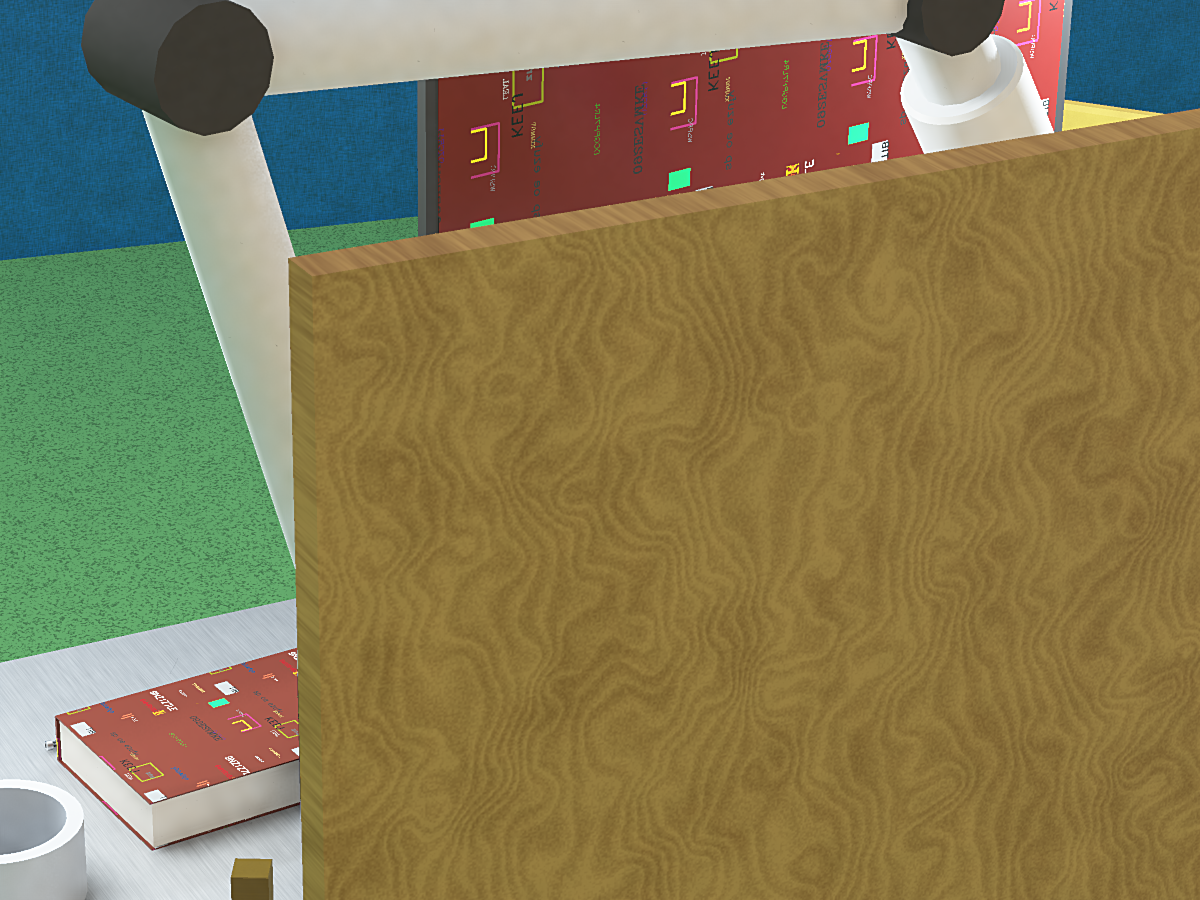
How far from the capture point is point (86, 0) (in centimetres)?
494.1

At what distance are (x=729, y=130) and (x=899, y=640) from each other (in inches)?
31.19

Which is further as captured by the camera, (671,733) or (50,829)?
(50,829)

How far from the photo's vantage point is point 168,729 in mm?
1900

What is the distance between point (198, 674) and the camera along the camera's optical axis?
6.679 ft

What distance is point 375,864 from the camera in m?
1.145

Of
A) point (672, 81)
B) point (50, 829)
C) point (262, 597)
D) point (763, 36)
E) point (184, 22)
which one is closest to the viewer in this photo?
point (184, 22)

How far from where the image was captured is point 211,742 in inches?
74.26

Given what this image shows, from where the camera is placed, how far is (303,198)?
520.5 centimetres

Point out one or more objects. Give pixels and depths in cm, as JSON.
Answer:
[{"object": "book", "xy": [191, 750], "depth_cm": 187.7}]

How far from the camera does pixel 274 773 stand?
1865 millimetres

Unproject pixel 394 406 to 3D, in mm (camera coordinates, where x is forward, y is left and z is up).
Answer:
(1076, 71, 15)

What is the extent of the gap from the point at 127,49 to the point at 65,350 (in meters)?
3.316

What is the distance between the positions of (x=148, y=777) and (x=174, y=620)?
2049 mm

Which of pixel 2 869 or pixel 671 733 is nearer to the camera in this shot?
pixel 671 733

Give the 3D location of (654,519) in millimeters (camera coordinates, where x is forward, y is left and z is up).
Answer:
(1150, -20, -26)

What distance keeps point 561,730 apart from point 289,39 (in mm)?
449

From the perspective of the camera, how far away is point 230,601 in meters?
3.929
